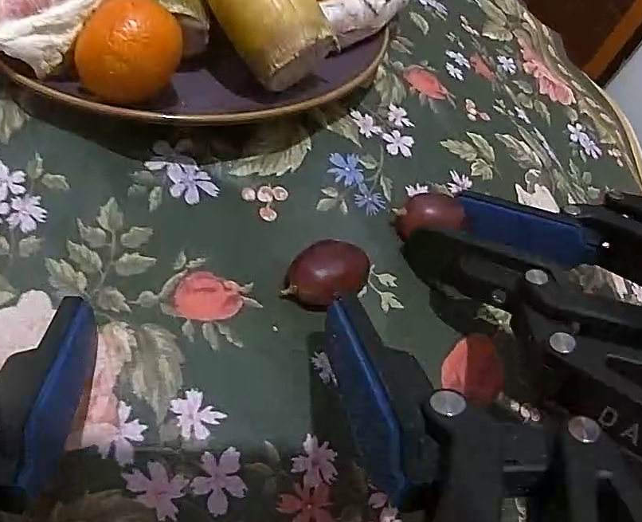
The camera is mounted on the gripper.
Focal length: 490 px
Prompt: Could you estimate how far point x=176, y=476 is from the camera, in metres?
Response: 0.109 metres.

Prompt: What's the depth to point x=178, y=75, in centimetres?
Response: Looks like 17.1 centimetres.

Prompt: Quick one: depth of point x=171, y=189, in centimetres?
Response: It's roughly 15.6 centimetres from the lens.

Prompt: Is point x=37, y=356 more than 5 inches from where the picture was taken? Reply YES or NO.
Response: NO

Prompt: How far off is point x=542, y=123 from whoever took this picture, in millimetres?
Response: I'd say 278 millimetres.

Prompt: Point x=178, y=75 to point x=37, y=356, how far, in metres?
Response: The distance is about 0.127 metres.

